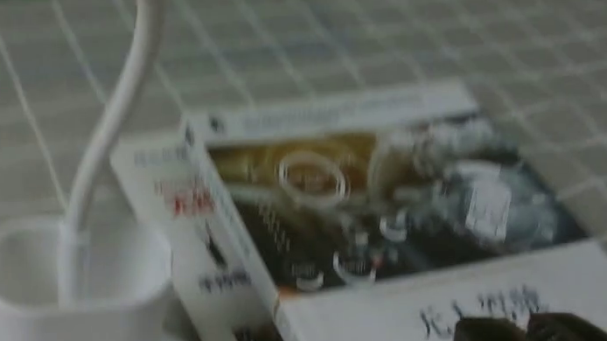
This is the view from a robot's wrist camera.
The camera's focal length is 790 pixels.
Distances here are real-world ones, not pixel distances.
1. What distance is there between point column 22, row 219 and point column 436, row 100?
25.7 cm
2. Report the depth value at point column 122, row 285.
31.3 cm
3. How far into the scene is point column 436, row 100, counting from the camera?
49.7 cm
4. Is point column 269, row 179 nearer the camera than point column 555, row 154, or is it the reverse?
point column 269, row 179
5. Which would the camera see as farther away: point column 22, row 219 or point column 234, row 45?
point column 234, row 45
